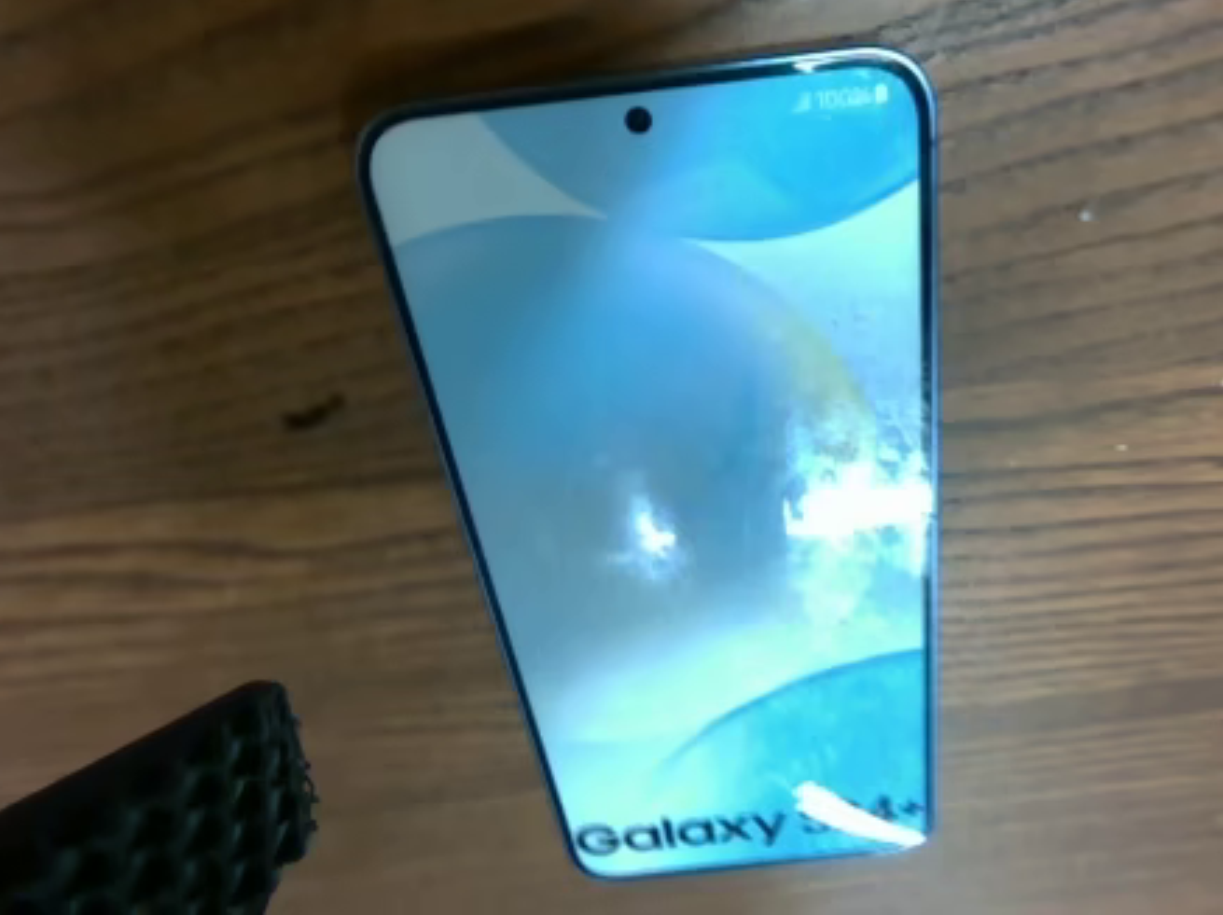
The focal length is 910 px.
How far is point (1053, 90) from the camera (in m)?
0.124
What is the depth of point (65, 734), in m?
0.171
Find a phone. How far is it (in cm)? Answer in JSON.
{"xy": [659, 230], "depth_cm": 12.2}
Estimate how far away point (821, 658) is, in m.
0.161
